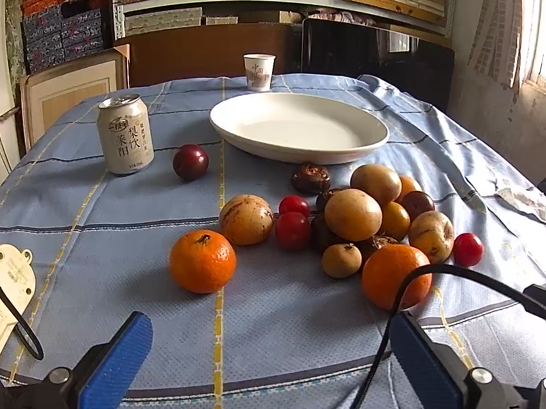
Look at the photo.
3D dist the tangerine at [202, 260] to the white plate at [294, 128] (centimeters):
32
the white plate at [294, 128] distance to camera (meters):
0.43
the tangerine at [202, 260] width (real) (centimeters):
5
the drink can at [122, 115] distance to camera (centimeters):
28
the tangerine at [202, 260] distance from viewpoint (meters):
0.18
